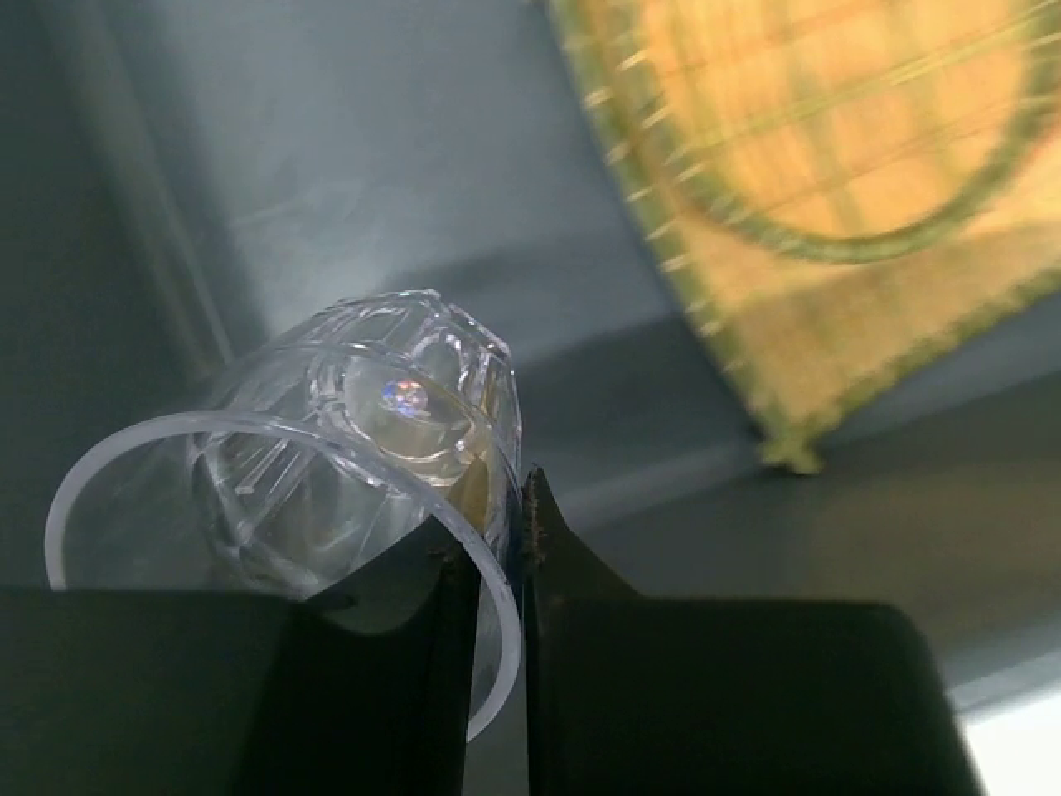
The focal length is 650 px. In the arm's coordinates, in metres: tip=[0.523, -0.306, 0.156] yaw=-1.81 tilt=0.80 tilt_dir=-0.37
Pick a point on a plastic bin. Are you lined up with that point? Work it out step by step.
Plastic bin: pixel (332, 166)
Where the gripper would land if lowered vertically: (476, 416)
Offset right in the picture ≈ -0.056 m
Offset up in the picture ≈ 0.098 m
Picture right, in the arm's axes = (cos(yaw), sin(yaw)) = (cos(-1.81), sin(-1.81)) = (-0.237, -0.972)
Picture up, in the arm's axes = (-sin(yaw), cos(yaw)) = (0.972, -0.237)
Move = offset right * picture right + offset up * picture up = -0.056 * (-0.237, -0.972) + 0.098 * (0.972, -0.237) = (0.109, 0.031) m
Goal = tip + move = (0.523, -0.306) + (0.109, 0.031) = (0.632, -0.275) m
Distance to move = sqrt(0.109^2 + 0.031^2) = 0.113 m
Lined up (within 0.02 m)? 0.113 >= 0.02, so no
